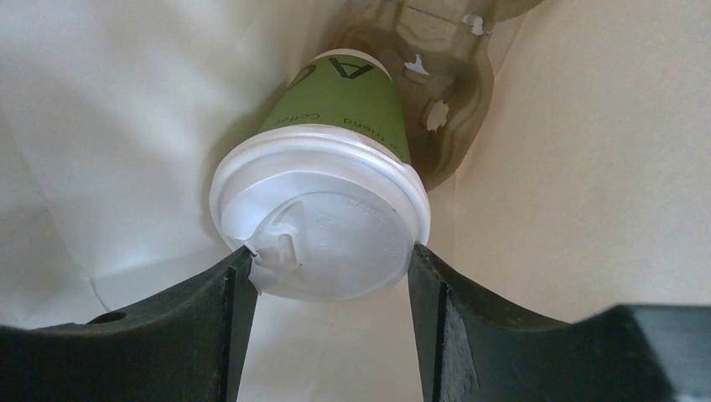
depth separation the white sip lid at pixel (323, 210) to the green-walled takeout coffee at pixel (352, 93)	2.6 cm
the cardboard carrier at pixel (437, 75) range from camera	21.2 cm
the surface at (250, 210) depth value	12.9 cm
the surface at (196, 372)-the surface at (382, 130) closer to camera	the surface at (196, 372)
